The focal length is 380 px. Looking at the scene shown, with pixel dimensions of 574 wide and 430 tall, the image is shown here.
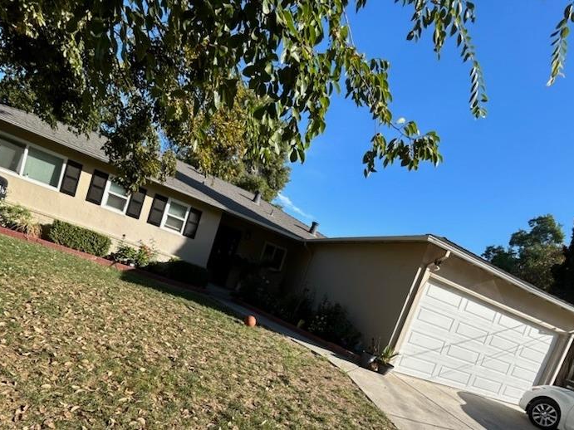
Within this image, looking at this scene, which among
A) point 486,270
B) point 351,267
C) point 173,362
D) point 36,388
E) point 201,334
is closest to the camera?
point 36,388

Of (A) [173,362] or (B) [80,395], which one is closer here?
(B) [80,395]

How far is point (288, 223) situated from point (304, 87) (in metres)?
17.0

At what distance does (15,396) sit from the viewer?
11.8 ft

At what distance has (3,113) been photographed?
38.9 feet

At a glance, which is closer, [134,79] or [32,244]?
[134,79]

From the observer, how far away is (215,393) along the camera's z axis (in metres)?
4.87

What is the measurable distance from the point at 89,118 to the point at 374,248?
27.7 feet

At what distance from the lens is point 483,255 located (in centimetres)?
3337

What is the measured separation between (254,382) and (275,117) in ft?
15.7

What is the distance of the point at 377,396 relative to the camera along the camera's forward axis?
6827 mm

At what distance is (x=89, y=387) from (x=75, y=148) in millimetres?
10282

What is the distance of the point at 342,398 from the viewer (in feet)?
20.1

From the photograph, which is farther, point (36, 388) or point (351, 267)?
point (351, 267)

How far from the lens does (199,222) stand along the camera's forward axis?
584 inches

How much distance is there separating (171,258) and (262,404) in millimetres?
9921

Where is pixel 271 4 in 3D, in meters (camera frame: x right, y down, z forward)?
(-0.07, -0.97, 1.75)

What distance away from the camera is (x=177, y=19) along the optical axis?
2.02m

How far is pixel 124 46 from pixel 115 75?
396 cm

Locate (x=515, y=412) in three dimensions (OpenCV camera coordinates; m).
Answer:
(5.55, 4.82, 9.35)

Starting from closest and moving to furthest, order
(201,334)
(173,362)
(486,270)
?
(173,362), (201,334), (486,270)

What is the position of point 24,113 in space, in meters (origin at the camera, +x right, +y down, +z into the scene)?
(-9.51, -3.69, 13.61)

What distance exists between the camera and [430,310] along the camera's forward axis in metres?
9.45
